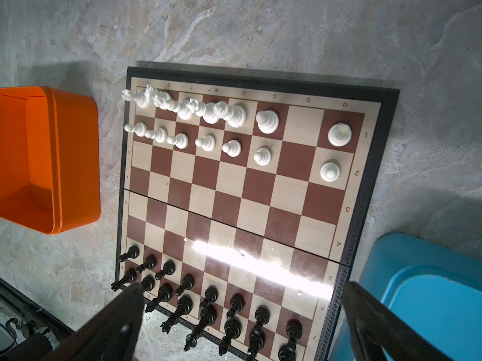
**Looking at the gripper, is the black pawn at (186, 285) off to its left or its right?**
Left.

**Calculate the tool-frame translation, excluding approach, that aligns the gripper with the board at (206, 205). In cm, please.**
Left 3.7 cm, down 4.2 cm.

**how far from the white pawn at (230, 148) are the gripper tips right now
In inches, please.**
Roughly 5.4 in.

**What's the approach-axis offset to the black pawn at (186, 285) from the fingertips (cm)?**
Roughly 10.1 cm.

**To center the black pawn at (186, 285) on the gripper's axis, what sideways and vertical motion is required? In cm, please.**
Left 6.4 cm, down 12.8 cm.

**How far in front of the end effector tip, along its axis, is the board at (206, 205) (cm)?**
Roughly 13.2 cm.

